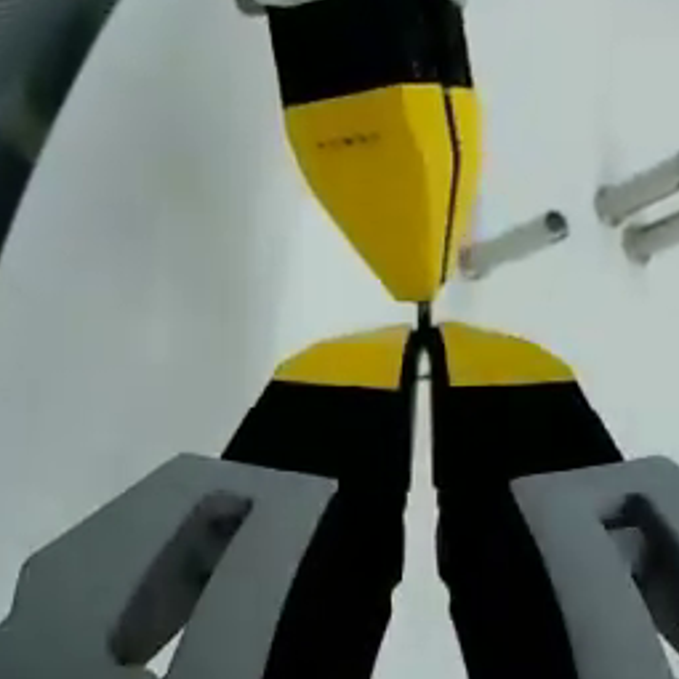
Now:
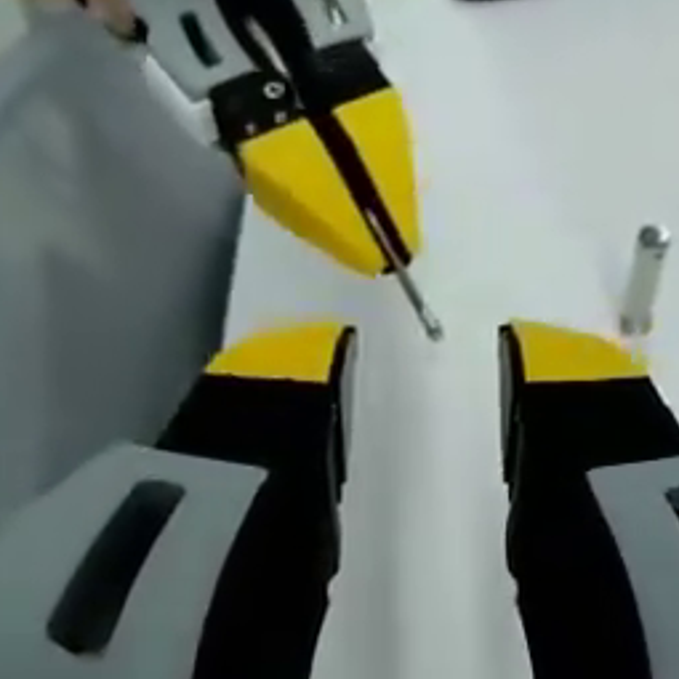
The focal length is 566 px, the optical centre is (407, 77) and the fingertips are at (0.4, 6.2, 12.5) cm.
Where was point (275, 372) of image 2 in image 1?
[344, 379]
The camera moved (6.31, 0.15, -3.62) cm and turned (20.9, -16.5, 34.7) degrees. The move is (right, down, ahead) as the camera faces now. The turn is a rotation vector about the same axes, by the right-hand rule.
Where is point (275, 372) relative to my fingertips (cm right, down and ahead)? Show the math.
Match in image 1: (344, 379)
Lens distortion: large, but it has little effect on this depth
With the camera's turn undone = (344, 379) rotated by (-20.9, 16.5, -34.7) degrees = (851, 665)
Shift in x = 851 - 275 = 576 px
Pixels from centre = 851 - 407 = 444 px
Depth = (focal length · move right - pixels from centre · move ahead) / shift = (566 · 6.31 - 444 · (-3.62)) / 576 = (3571.46 - (-1607.28)) / 576 = 5178.74 / 576 = 9.0 cm
Right of the camera ≈ -2.4 cm
Down from the camera ≈ 5.3 cm
Offset = (right, down, depth) - fingertips = (-2.4, 5.3, 9.0) - (0.4, 6.2, 12.5) = (-2.8, -0.9, -3.5) cm
Between the fingers? maybe
